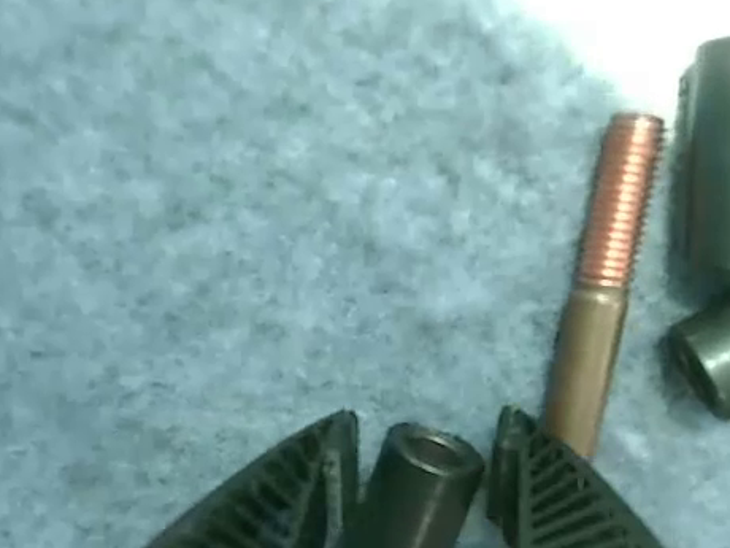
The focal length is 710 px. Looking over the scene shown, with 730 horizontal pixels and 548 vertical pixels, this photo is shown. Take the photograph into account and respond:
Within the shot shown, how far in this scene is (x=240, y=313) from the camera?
0.413 feet

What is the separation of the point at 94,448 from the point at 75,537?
0.061 ft

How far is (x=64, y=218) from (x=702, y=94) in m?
0.104

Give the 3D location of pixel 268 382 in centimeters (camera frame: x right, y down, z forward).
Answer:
(-1.7, 1.9, 12.7)

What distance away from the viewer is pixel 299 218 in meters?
0.122

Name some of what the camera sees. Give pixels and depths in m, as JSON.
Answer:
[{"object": "grey tabletop", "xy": [124, 158], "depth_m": 0.123}]

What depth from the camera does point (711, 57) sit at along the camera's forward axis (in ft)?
0.332

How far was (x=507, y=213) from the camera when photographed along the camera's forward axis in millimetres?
118

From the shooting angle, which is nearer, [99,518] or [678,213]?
[678,213]

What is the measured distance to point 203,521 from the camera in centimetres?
9.5

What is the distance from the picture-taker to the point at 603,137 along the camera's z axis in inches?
4.47

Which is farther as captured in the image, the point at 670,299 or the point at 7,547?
the point at 7,547

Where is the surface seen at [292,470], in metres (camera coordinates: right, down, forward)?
(-0.011, 0.030, 0.109)

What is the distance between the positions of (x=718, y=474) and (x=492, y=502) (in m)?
0.042

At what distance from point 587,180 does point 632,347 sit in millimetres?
30

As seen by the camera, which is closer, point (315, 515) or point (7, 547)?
point (315, 515)

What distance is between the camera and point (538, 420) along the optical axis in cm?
12.3

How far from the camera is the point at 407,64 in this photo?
11.6 cm
